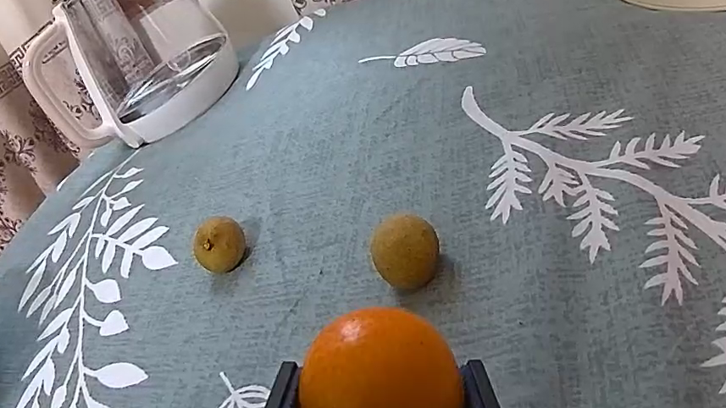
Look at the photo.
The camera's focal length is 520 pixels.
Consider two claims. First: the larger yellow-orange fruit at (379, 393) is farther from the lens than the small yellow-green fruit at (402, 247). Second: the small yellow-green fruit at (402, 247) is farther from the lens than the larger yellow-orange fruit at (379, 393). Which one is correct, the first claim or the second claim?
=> The second claim.
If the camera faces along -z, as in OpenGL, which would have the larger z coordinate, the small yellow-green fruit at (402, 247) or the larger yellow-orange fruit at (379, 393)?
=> The larger yellow-orange fruit.
